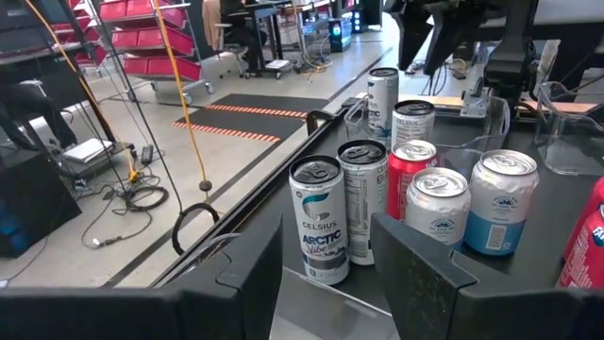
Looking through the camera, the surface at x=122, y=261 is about 1.65 m away.
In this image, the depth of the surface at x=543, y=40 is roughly 0.95 m.
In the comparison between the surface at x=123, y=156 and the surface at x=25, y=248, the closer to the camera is the surface at x=25, y=248.
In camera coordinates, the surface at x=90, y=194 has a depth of 2.34 m.
